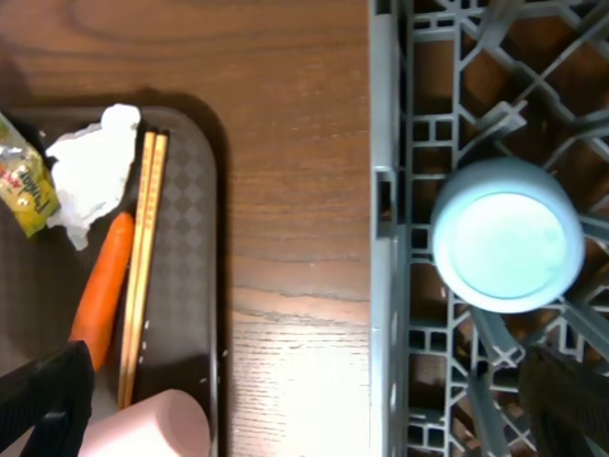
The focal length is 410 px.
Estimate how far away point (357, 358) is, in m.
0.30
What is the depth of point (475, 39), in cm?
24.4
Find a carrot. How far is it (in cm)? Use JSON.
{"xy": [91, 330], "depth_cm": 31.7}
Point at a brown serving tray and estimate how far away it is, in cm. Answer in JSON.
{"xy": [4, 279], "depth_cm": 36.4}
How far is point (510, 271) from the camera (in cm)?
16.3
